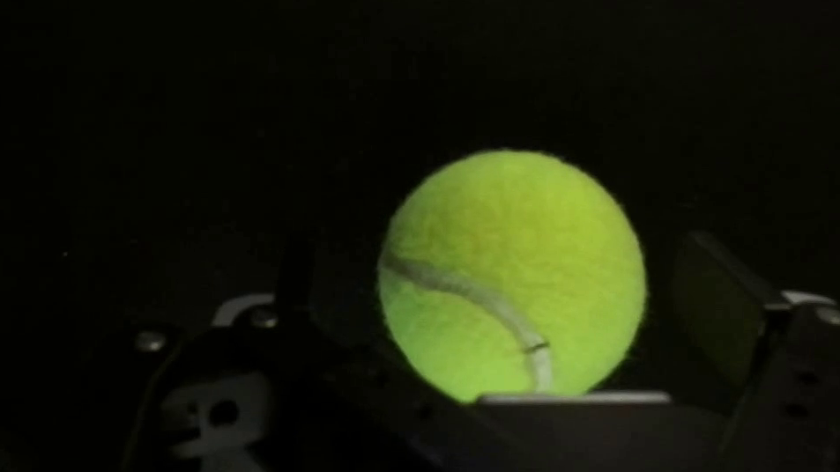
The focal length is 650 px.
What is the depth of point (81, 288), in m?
0.203
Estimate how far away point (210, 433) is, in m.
0.110
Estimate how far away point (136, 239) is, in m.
0.204
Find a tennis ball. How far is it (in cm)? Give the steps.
Position in the image: (512, 285)
Opposite edges: (378, 282), (643, 265)
Apparent span = sqrt((643 - 378)**2 + (282 - 265)**2) = 266 px
Actual span ~ 6.6 cm
Depth = focal length * actual span / apparent span = 650 * 6.6 / 266 = 16.1 cm
